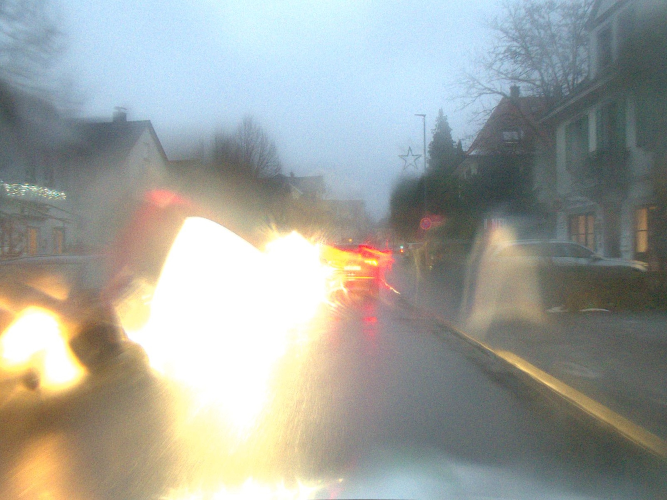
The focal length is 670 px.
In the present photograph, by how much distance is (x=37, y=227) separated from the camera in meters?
34.6

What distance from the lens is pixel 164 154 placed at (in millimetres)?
54726

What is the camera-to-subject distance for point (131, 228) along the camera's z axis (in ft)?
164

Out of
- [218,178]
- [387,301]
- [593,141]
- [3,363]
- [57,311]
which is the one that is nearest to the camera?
[3,363]

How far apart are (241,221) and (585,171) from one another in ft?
101

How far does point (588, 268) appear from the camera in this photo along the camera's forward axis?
17504 millimetres

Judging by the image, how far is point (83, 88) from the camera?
1322 centimetres

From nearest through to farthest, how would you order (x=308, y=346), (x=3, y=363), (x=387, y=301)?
1. (x=3, y=363)
2. (x=308, y=346)
3. (x=387, y=301)

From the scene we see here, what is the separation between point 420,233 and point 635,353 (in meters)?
28.3

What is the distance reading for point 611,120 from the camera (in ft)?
70.7

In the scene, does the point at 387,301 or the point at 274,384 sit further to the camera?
the point at 387,301

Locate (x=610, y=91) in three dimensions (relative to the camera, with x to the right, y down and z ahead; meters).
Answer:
(9.06, -4.96, 21.70)

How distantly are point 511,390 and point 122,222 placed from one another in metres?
45.4

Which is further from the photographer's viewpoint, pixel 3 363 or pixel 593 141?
pixel 593 141

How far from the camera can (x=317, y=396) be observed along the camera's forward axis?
7.13 meters

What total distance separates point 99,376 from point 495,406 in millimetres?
4248

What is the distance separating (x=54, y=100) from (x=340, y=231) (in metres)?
9.92

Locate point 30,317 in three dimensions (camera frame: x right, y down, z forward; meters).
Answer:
(-3.02, 0.64, 6.84)

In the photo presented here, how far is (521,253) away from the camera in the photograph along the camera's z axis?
18.1m

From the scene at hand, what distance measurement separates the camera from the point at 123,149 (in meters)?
49.6

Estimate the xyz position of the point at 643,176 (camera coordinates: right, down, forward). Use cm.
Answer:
(915, -208, 1954)

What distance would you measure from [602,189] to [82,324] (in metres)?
17.3

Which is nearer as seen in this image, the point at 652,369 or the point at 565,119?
the point at 652,369
